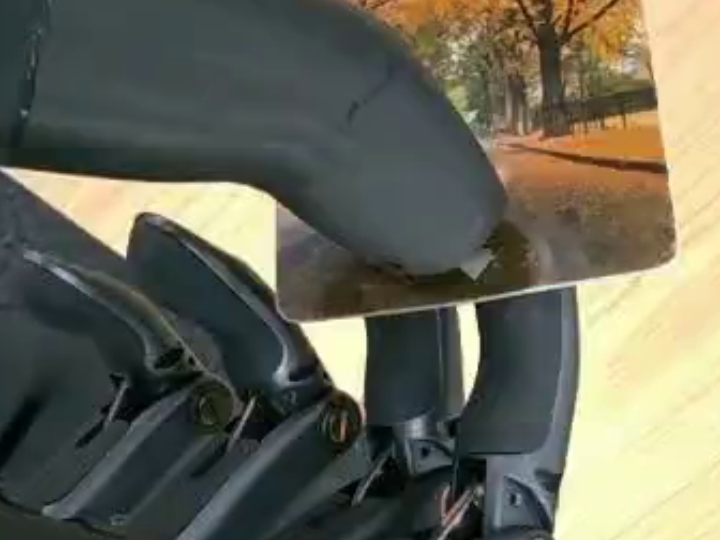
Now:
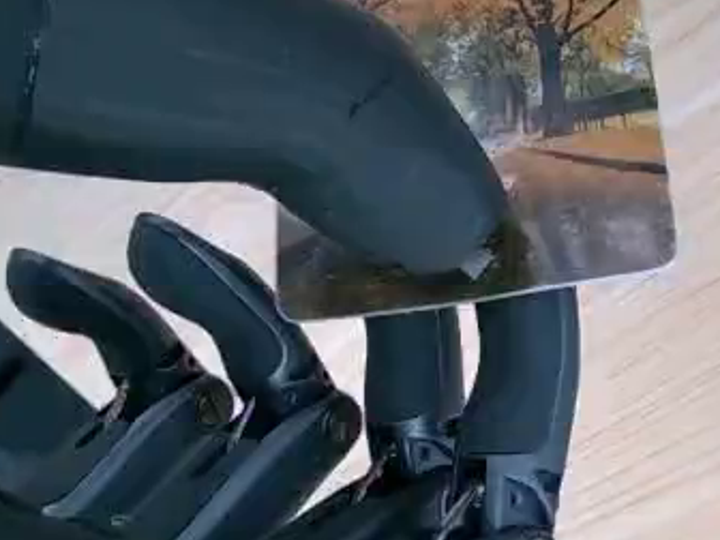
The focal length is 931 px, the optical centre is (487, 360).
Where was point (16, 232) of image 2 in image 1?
hidden
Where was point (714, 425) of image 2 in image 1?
out of view
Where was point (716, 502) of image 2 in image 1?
out of view
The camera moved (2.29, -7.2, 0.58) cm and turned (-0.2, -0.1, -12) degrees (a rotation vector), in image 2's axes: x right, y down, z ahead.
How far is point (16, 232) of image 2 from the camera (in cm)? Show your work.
In image 1: hidden, so can't triangulate
Depth ≈ 27.5 cm
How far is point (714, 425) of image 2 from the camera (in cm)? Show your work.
In image 1: out of view, so can't triangulate
Depth ≈ 29.3 cm
